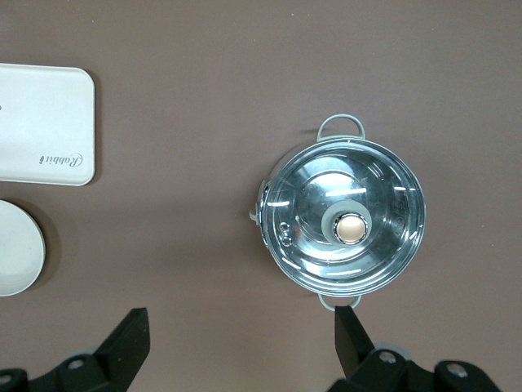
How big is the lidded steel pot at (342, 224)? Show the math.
Actual span ~ 25.0 cm
Opposite edges: (284, 157), (399, 273)
Span in the image = sqrt((399 - 284)**2 + (273 - 157)**2) = 163 px
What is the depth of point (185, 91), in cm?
58.4
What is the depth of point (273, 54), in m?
0.57
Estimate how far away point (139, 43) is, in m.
0.58
